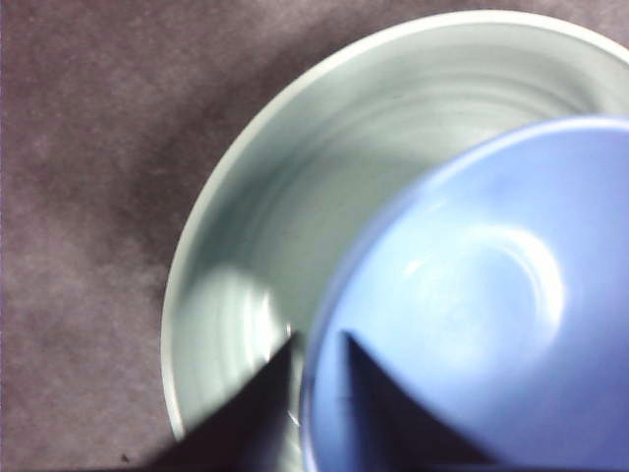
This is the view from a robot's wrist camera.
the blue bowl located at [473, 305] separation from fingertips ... 3.2 inches
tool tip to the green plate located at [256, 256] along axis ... 1.8 inches
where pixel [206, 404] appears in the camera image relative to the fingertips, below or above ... below
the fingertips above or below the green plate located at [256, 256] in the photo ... below
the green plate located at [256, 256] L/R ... left
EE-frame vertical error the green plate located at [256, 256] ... up by 0.3 inches
